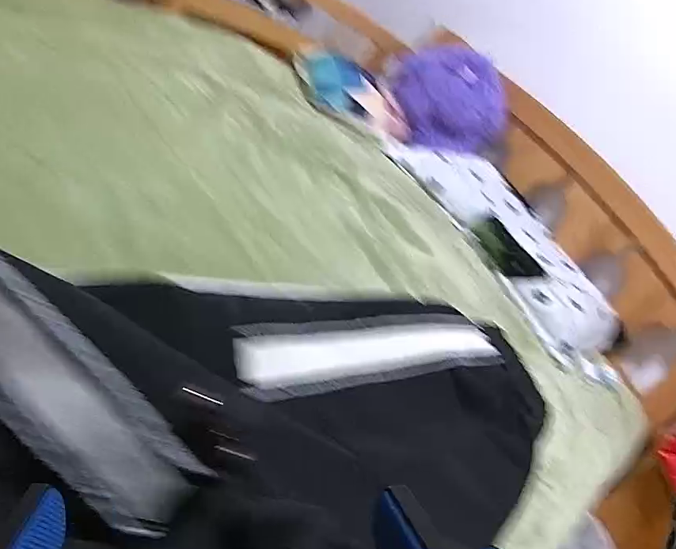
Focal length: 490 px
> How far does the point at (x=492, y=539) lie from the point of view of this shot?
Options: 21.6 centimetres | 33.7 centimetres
33.7 centimetres
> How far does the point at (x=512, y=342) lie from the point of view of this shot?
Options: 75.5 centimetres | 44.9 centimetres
75.5 centimetres
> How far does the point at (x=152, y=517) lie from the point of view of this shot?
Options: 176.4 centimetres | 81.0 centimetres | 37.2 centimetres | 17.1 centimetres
17.1 centimetres
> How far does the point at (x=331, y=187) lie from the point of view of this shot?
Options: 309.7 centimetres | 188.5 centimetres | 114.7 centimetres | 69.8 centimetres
69.8 centimetres
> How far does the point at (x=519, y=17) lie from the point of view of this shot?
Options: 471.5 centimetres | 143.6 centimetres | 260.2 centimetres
143.6 centimetres
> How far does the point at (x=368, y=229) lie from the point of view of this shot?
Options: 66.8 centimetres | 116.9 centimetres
66.8 centimetres
